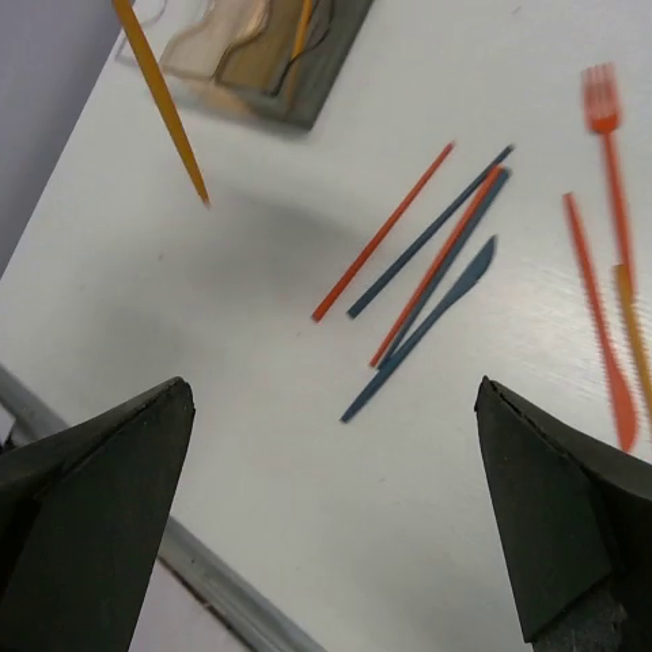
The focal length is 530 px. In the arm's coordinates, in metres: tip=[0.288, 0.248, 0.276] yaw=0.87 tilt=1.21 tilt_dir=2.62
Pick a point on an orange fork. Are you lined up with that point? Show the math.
Orange fork: at (598, 80)
Spot straight below the gripper: (504, 449)
Error right in the image ≈ 0.091 m
Error up in the image ≈ 0.272 m
Image right, in the arm's axes = (cos(yaw), sin(yaw)) = (cos(0.87), sin(0.87)) = (0.645, 0.764)
Image up, in the arm's axes = (-sin(yaw), cos(yaw)) = (-0.764, 0.645)
Move = error right × image right + error up × image up = 0.091 × (0.645, 0.764) + 0.272 × (-0.764, 0.645) = (-0.149, 0.245) m
New position = tip + move = (0.288, 0.248) + (-0.149, 0.245) = (0.139, 0.493) m
Distance to move = √((-0.149)² + 0.245²) = 0.287 m
Lined up (within 0.02 m)? 0.287 ≥ 0.02, so no
